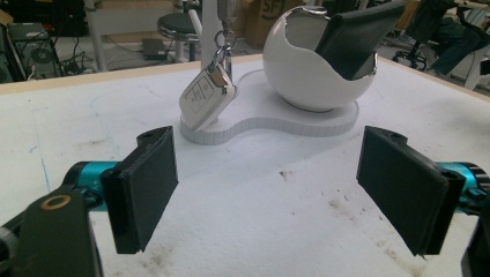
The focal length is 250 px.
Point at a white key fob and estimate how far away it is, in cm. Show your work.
Position in the image: (209, 92)
Edge pixels: (191, 83), (220, 112)
Span in the image = sqrt((220 - 191)**2 + (112 - 83)**2) = 41 px
Real span ~ 3.9 cm
Depth = focal length * real span / span in the image = 250 * 3.9 / 41 = 23.8 cm
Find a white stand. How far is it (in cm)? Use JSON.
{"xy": [259, 110], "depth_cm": 29.5}
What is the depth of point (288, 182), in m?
0.224
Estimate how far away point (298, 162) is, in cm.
25.0
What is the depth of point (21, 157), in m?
0.207
